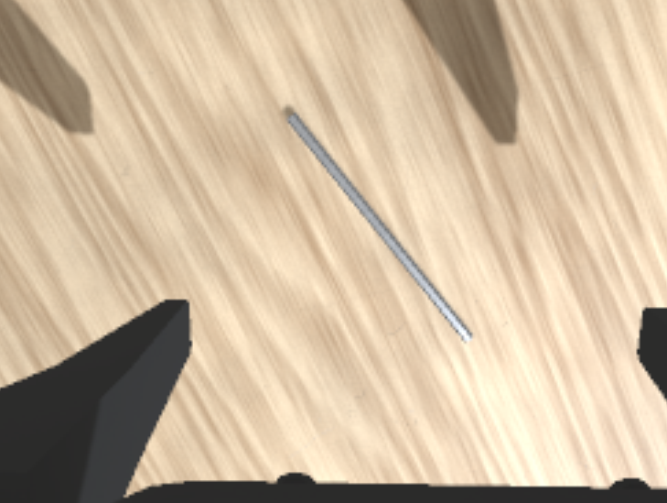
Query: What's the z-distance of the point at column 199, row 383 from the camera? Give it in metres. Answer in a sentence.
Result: Measured from the camera, the point at column 199, row 383 is 0.213 m away.
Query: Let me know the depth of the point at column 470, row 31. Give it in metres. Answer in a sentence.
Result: The camera is separated from the point at column 470, row 31 by 0.184 m.
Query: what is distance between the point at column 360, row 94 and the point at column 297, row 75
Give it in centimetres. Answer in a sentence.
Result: A string stretched from the point at column 360, row 94 to the point at column 297, row 75 would measure 1.7 cm.
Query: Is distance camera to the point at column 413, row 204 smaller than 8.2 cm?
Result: Nope
